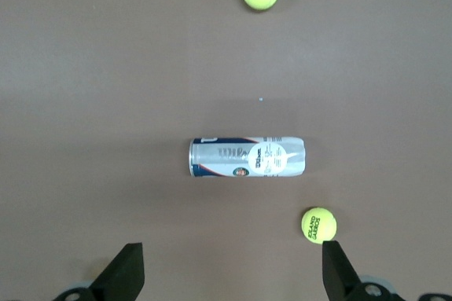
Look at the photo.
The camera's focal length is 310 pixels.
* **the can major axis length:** 20.7 cm.
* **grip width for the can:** 7.2 cm.
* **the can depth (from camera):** 54.9 cm.
